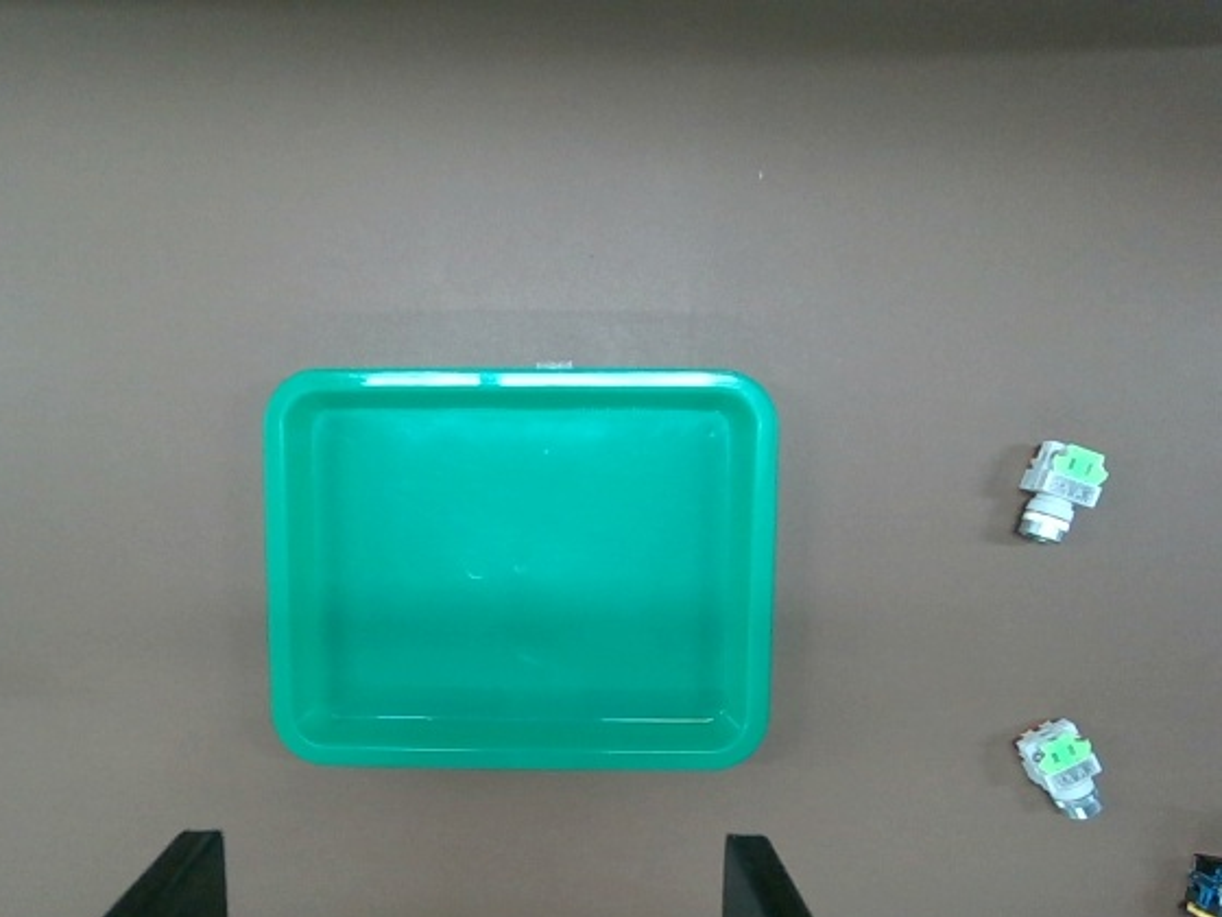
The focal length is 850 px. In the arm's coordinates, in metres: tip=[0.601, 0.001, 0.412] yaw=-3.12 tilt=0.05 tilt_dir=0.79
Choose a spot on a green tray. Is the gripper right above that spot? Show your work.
Green tray: pixel (520, 562)
Spot straight below the gripper: (536, 550)
Error right in the picture: about -0.012 m
Error up in the picture: about -0.009 m
Picture right, in the arm's axes = (cos(yaw), sin(yaw)) = (cos(-3.12), sin(-3.12)) = (-1.000, -0.022)
Picture up, in the arm's axes = (-sin(yaw), cos(yaw)) = (0.022, -1.000)
Move = error right * picture right + error up * picture up = -0.012 * (-1.000, -0.022) + (-0.009) * (0.022, -1.000) = (0.012, 0.009) m
Goal = tip + move = (0.601, 0.001) + (0.012, 0.009) = (0.613, 0.010) m
Distance to move = sqrt(0.012^2 + 0.009^2) = 0.015 m
Lined up (within 0.02 m)? 0.015 < 0.02, so yes
